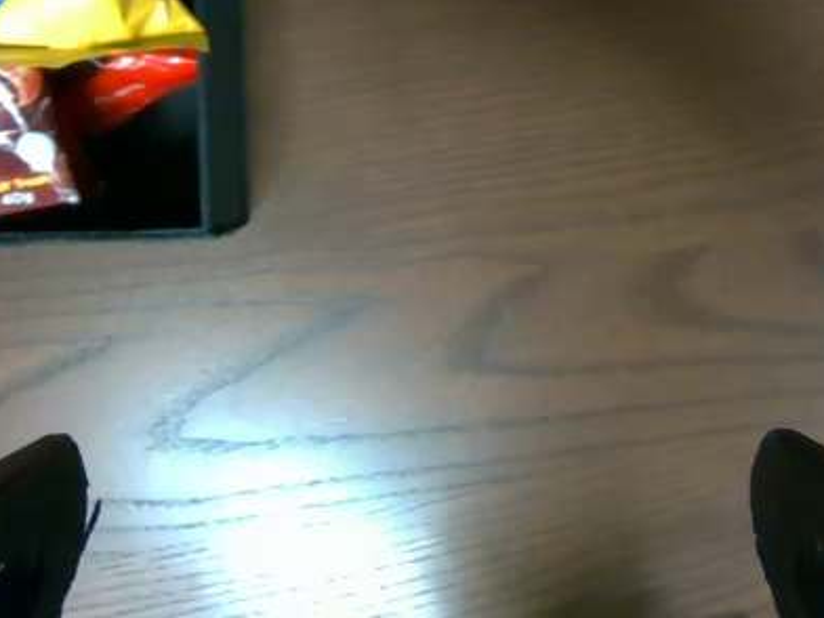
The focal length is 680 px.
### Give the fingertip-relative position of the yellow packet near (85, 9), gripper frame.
Left by 9.2 cm / up by 5.0 cm / forward by 12.9 cm

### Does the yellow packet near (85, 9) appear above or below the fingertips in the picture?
Above

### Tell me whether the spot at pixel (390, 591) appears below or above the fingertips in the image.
Below

